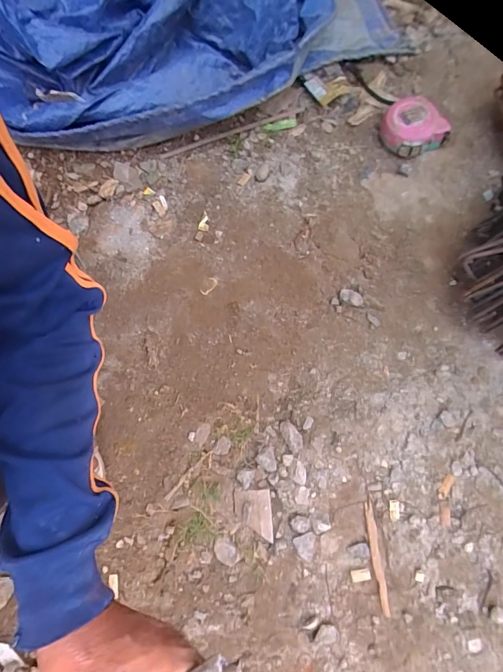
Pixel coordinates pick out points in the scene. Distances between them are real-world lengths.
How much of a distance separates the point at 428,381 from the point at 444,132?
357 mm

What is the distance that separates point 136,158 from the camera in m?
0.593

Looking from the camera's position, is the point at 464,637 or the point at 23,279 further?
the point at 464,637

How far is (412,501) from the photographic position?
46.6 centimetres

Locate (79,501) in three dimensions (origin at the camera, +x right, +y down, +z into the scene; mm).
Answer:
(-116, 112, 272)

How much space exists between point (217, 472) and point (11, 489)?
25.2cm

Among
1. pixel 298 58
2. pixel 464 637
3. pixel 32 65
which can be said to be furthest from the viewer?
pixel 298 58

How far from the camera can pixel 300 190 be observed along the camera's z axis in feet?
1.905

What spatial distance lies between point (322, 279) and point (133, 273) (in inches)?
9.97

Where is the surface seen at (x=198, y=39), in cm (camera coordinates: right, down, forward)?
(-8.0, -45.1, 61.2)

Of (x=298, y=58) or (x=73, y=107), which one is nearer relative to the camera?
(x=73, y=107)

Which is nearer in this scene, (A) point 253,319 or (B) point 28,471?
(B) point 28,471

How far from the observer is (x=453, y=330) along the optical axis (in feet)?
1.738

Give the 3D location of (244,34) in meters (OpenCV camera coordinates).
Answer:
(-0.010, -0.441, 0.588)

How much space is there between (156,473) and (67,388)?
23.8 centimetres

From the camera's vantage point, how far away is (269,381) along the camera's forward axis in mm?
512

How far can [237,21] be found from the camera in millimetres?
597

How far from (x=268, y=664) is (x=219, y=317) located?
393 mm

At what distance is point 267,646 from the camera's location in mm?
431

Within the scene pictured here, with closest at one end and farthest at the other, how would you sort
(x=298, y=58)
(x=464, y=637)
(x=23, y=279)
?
(x=23, y=279) < (x=464, y=637) < (x=298, y=58)

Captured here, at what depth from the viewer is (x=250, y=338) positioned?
20.81 inches

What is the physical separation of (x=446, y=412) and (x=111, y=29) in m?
0.677

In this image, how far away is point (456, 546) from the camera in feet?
1.491
